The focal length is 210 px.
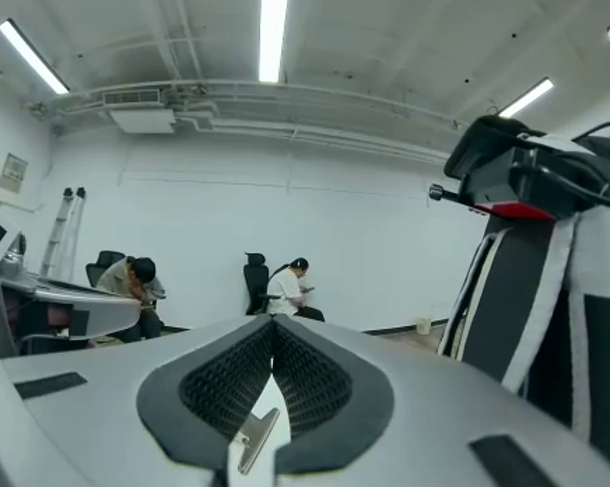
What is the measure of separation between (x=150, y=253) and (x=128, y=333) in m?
1.531

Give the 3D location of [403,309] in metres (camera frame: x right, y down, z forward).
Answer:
(1.514, 1.035, 3.168)

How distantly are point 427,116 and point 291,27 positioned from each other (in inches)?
102.50

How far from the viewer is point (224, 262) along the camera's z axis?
103.62 inches

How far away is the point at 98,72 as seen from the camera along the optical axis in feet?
5.038

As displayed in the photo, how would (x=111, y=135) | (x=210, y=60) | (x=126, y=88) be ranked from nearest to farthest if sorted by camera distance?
1. (x=126, y=88)
2. (x=210, y=60)
3. (x=111, y=135)

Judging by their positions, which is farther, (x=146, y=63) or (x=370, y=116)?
(x=370, y=116)

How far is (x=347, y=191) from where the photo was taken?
10.254 feet

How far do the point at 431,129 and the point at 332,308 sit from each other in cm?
359.7

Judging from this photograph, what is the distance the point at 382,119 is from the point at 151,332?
4185mm

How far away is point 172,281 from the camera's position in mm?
2451

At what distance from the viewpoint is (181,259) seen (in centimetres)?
249.8

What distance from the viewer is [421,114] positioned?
9.800ft

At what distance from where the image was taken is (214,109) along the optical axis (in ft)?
7.279

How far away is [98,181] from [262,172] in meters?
2.617

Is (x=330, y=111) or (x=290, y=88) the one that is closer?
(x=290, y=88)

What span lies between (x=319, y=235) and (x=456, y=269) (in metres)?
2.607

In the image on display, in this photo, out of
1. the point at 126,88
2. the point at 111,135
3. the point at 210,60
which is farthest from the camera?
the point at 111,135

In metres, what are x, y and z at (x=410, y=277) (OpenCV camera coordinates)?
(1.647, 0.558, 3.232)

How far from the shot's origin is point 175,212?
2.517 meters

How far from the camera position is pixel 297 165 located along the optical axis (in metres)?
2.982

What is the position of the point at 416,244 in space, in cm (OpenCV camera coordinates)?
(179.4, 4.6, 330.9)
